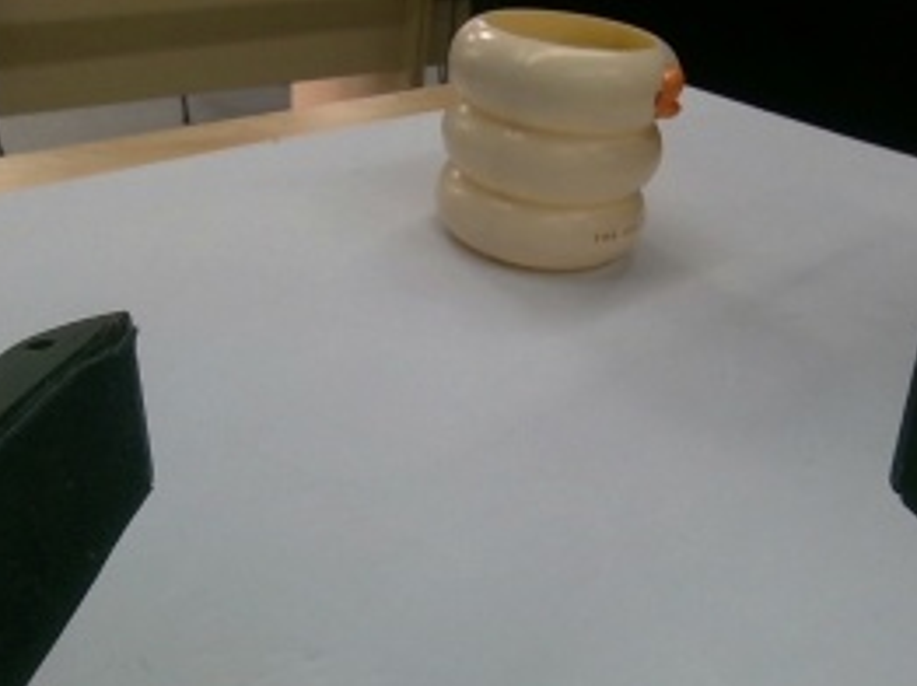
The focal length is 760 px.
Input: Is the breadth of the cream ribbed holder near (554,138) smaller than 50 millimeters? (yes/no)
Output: no
